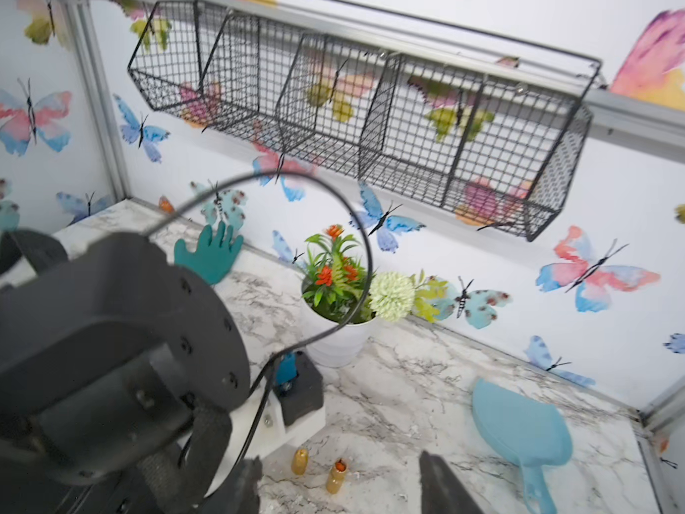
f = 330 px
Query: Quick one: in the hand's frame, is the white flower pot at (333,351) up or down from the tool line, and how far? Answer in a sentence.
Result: The gripper should go 21.3 centimetres down.
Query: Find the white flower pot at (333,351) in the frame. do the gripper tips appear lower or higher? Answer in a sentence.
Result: The gripper tips are lower in the frame.
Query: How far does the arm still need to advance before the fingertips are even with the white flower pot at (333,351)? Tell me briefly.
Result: Around 34.4 centimetres forward.
